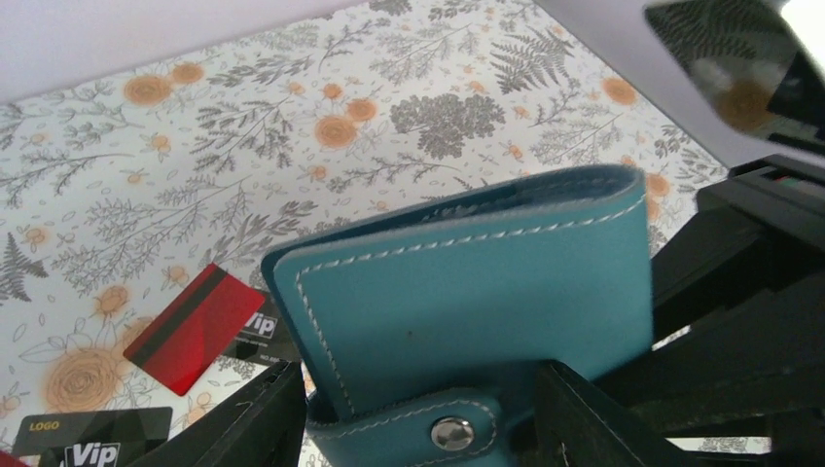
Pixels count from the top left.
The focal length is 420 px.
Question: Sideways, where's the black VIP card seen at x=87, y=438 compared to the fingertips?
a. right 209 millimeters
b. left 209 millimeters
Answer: b.

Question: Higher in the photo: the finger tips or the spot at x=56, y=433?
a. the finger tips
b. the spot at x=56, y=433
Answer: a.

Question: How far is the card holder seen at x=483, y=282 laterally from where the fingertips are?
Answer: right 11 millimeters

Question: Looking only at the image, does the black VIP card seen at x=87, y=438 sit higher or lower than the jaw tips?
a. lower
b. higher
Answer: a.

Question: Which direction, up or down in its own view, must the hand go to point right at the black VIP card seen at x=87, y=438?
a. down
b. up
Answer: a.

